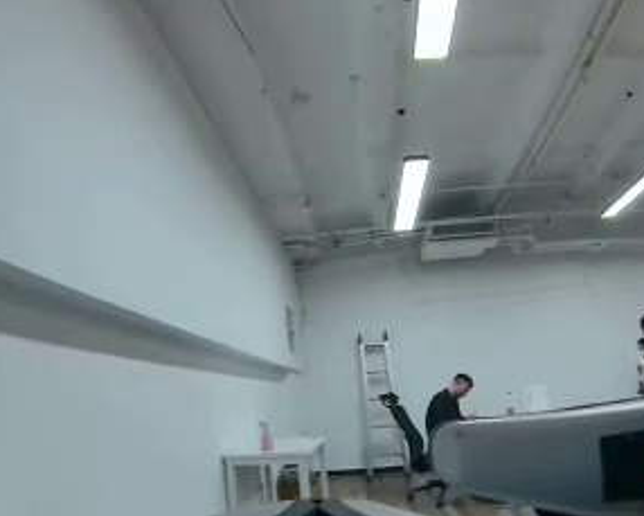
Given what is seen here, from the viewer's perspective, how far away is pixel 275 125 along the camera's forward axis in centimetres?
249.6

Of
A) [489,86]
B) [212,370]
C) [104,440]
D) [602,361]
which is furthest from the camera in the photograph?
[602,361]

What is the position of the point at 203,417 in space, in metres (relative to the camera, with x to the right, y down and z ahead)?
(-0.750, 0.979, 1.883)

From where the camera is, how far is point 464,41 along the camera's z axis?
232.1 cm

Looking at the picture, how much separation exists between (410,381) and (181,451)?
132.95 inches

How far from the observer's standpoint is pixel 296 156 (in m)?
3.290

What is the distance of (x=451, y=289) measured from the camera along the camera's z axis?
460.8 cm

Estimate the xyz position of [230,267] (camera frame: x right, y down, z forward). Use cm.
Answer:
(-67.1, 5.4, 247.2)

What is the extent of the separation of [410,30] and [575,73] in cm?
148.3

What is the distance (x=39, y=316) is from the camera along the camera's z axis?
37.16 inches

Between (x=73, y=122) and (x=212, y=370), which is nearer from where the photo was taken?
(x=73, y=122)

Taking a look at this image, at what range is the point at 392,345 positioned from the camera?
14.587ft

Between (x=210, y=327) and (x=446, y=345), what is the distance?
135.99 inches

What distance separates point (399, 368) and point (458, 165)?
2.626m

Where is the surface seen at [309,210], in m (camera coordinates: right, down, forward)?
(-0.127, -0.495, 3.579)

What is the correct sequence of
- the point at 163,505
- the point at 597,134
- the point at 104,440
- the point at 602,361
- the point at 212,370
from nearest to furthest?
1. the point at 104,440
2. the point at 163,505
3. the point at 212,370
4. the point at 597,134
5. the point at 602,361

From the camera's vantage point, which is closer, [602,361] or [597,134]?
[597,134]

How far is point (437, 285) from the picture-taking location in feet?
15.293

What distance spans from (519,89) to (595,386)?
12.971 ft

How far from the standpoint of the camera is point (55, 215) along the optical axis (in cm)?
94.3

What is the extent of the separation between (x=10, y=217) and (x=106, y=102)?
29.50 inches

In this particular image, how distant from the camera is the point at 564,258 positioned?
4.518m
